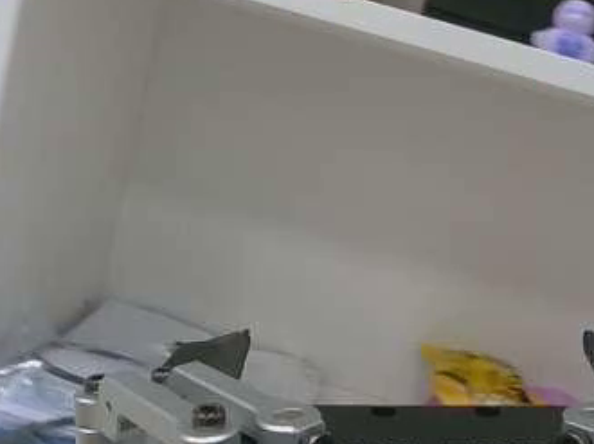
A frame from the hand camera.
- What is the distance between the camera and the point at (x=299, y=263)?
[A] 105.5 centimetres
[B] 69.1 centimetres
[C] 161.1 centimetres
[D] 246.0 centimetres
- B
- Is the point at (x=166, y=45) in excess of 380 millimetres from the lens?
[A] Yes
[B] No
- A
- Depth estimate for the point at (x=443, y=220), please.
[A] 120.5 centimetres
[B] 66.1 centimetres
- B
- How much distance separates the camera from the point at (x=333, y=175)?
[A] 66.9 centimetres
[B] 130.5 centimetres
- A
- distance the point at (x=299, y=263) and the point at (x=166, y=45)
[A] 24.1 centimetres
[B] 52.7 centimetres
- A
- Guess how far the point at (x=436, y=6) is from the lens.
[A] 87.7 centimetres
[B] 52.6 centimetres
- B
